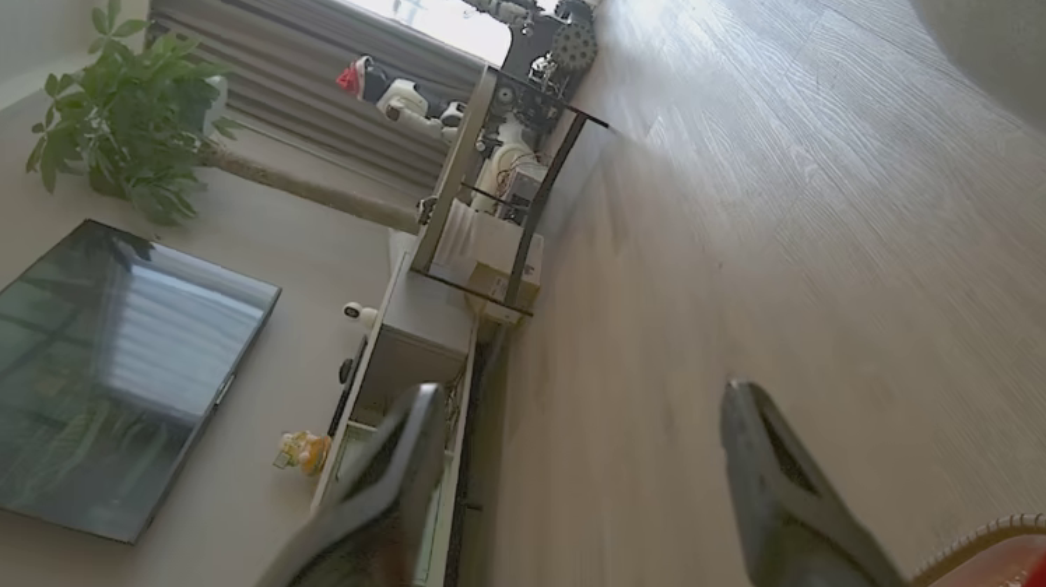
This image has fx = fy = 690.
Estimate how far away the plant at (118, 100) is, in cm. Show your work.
Physical size ≈ 71.8 cm
Edge pixels: (49, 74), (207, 135)
Size in pixels = √((207 - 49)² + (135 - 74)²) = 169 px
Distance = focal length × physical size / size in pixels = 690 × 71.8 / 169 = 293.1 cm
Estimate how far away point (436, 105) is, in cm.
332.2
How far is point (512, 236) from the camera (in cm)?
248.2
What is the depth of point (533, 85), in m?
3.011
